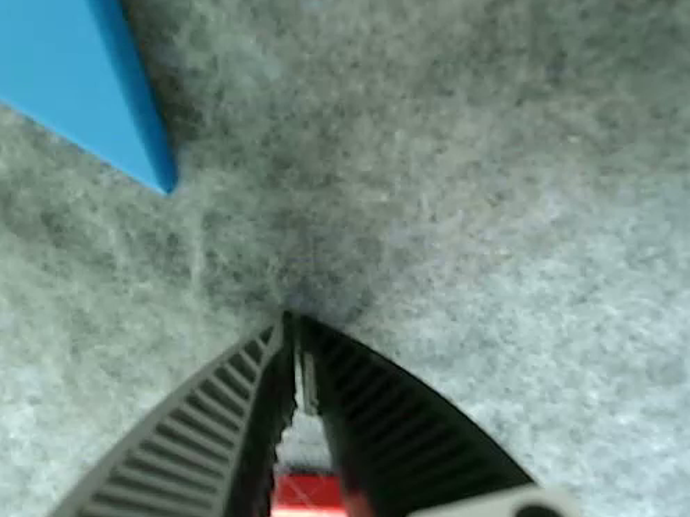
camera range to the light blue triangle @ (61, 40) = 85 millimeters
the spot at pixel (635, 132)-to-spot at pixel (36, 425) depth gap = 46 millimeters
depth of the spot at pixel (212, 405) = 97 millimeters
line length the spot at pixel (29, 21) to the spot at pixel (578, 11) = 75 millimeters
